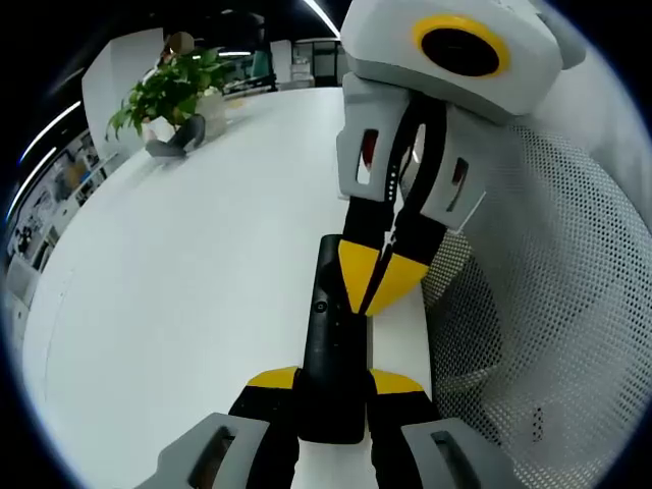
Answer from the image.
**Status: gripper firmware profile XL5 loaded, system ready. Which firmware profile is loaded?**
The loaded firmware profile is XL5.

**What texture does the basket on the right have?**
A mesh of small holes

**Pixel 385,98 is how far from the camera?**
70 mm

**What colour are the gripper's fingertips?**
Yellow

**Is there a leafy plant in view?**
Yes, there is a leafy plant at the far end of the table.

